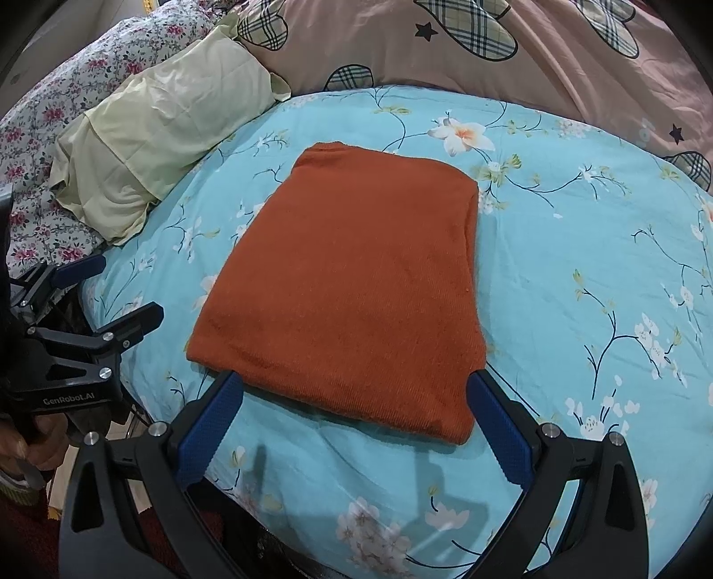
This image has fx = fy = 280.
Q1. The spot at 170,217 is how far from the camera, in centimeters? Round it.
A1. 38 centimeters.

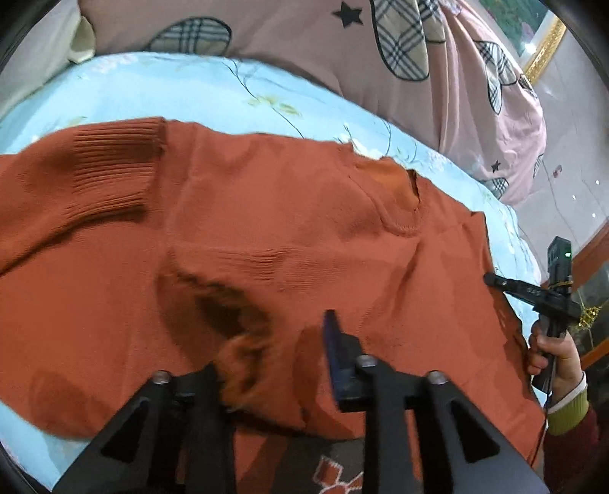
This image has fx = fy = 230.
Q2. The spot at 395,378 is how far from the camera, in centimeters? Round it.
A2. 7 centimeters.

